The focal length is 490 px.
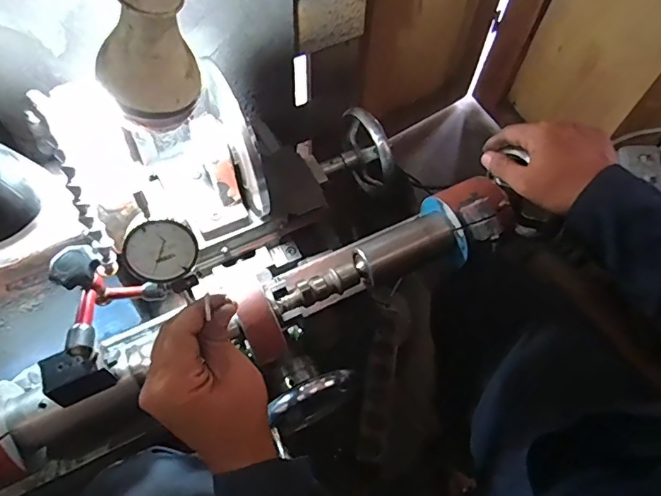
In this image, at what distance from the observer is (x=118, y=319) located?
0.615 meters

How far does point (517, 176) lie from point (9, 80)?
2.087 feet

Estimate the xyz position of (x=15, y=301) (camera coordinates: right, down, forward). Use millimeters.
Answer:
(-339, 57, 532)

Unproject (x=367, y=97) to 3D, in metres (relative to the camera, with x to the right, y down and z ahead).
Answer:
(0.107, -0.433, 1.420)

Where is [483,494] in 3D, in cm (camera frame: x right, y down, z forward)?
(16.1, 26.0, 52.1)

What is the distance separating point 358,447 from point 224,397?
0.633 metres

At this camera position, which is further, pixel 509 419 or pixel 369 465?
pixel 369 465

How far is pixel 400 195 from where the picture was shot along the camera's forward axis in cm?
110.7

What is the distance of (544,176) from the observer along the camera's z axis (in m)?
0.467

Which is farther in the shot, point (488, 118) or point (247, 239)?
point (488, 118)

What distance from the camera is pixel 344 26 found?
85.8cm

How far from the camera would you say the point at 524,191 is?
483 millimetres

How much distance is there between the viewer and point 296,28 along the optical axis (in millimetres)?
806

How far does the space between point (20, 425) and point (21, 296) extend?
177 mm

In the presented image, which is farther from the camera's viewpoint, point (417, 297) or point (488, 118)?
point (488, 118)

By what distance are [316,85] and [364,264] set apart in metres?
0.610

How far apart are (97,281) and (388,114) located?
1.221 meters

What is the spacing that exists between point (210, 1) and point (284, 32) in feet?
0.460

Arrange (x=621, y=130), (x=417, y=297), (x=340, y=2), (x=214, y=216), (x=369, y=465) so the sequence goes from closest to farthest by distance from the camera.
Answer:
1. (x=214, y=216)
2. (x=340, y=2)
3. (x=369, y=465)
4. (x=417, y=297)
5. (x=621, y=130)

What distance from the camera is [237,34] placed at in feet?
2.453

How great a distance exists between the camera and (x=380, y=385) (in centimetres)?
94.8

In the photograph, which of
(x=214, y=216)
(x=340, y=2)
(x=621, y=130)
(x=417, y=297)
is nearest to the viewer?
(x=214, y=216)

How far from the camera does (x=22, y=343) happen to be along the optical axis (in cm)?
57.0
